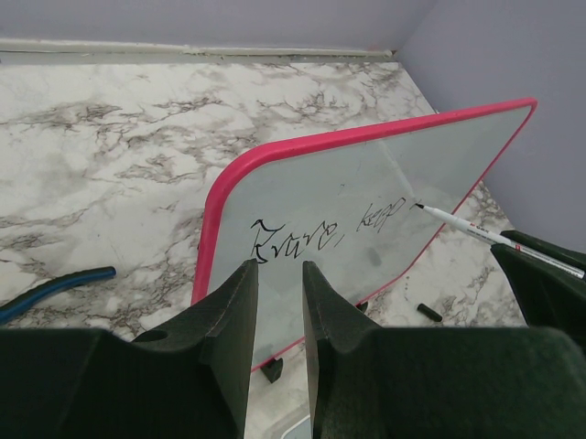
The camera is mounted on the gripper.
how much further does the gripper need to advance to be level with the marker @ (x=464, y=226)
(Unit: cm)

10 centimetres

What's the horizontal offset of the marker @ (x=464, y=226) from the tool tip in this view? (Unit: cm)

Right by 14 centimetres

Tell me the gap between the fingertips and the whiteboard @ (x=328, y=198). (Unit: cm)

6 centimetres

